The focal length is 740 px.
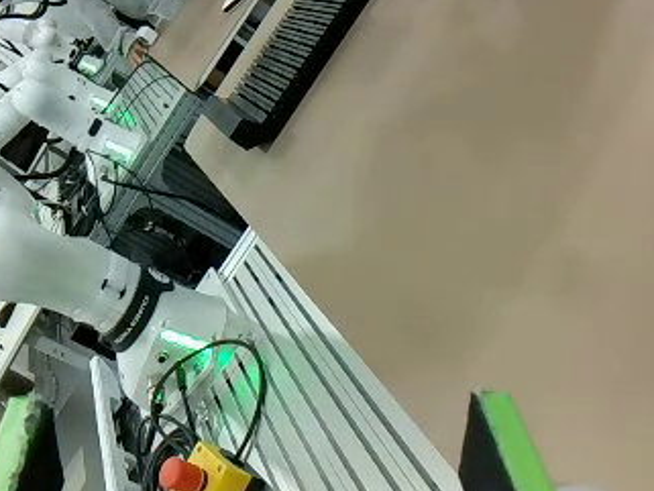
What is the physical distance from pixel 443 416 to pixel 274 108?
50.1cm

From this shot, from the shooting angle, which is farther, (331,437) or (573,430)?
(331,437)

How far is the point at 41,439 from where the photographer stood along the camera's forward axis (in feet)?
0.418

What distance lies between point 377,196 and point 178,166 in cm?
161.4

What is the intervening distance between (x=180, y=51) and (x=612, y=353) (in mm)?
2125

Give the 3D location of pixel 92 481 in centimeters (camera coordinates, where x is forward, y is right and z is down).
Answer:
(103.2, -34.5, 36.2)

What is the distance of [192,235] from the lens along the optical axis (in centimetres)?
250.2

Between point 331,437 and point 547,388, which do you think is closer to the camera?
point 547,388

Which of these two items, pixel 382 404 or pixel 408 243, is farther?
pixel 382 404

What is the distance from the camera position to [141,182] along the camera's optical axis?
2.039 meters

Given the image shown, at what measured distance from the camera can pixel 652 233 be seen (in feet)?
1.265

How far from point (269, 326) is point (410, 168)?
0.432 m

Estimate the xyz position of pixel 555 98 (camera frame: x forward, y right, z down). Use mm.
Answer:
(502, 165, -102)

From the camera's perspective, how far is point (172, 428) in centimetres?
100.2

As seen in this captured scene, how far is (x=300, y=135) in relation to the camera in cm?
81.3

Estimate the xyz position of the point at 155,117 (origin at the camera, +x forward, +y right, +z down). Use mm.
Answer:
(2134, -510, -384)

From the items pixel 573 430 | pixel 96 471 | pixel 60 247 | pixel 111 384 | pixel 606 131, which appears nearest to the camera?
pixel 573 430

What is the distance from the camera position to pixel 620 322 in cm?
37.7

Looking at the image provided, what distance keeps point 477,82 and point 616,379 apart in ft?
1.008

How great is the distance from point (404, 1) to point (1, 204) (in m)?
0.564

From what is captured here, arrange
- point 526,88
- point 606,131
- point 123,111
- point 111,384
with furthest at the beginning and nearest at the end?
1. point 123,111
2. point 111,384
3. point 526,88
4. point 606,131

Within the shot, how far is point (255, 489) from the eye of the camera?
81.9cm

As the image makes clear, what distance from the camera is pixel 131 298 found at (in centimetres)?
98.5
